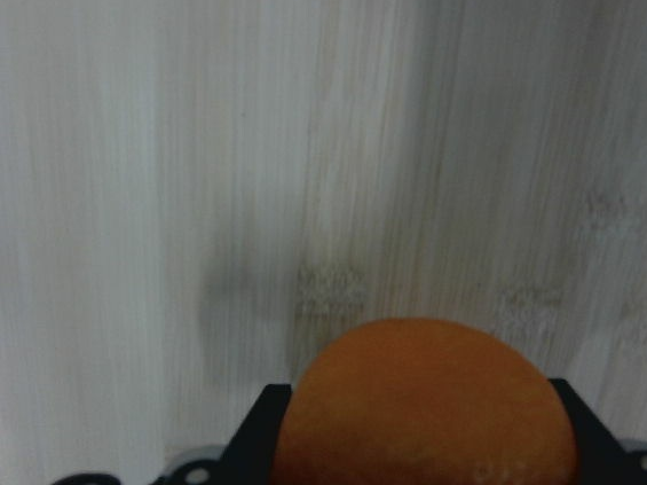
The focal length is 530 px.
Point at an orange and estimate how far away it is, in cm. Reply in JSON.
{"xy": [408, 401], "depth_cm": 10.8}
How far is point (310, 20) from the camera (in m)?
0.13
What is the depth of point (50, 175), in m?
0.14
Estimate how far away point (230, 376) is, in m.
0.16
